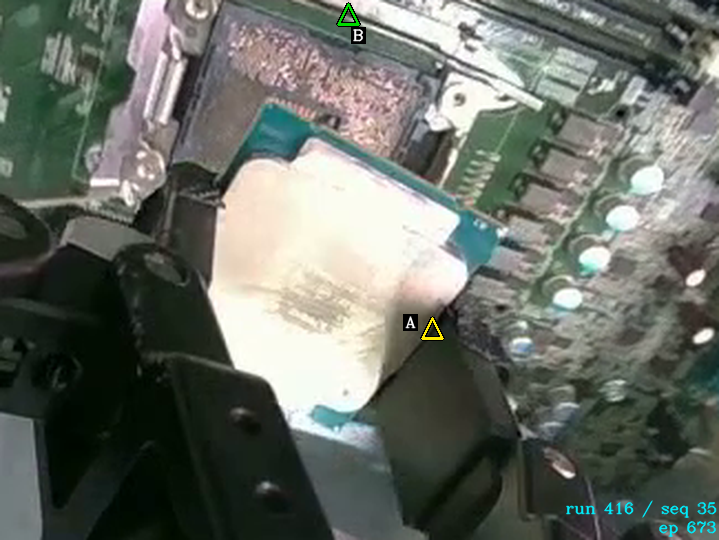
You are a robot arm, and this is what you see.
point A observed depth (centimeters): 15.4
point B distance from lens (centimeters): 22.1
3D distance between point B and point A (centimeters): 10.0
